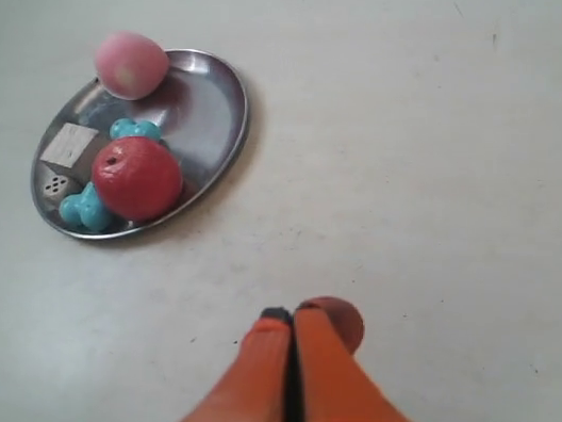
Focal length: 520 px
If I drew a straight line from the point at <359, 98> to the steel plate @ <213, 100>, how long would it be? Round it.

17 centimeters.

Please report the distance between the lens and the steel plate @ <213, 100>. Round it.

61 centimeters.

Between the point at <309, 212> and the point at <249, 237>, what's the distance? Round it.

6 centimeters.

